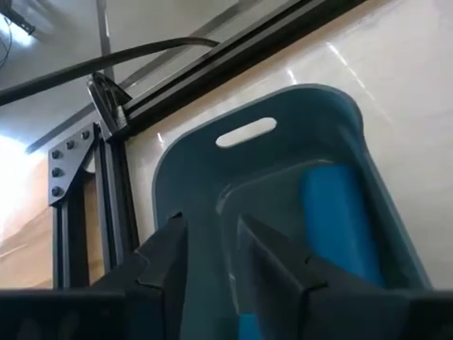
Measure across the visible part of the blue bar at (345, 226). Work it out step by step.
Physical size ≈ 2.7 cm
Opposite edges: (307, 237), (368, 220)
Size in the image = √((368 − 307)² + (237 − 220)²) = 63 px
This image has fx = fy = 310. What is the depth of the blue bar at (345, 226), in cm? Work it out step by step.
Depth = focal length × physical size / size in the image = 310 × 2.7 / 63 = 13.3 cm
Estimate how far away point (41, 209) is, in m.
0.284
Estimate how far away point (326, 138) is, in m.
0.152
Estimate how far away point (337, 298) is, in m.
0.050
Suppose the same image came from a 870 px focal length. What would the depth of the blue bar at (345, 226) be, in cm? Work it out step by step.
Depth = focal length × physical size / size in the image = 870 × 2.7 / 63 = 37.3 cm
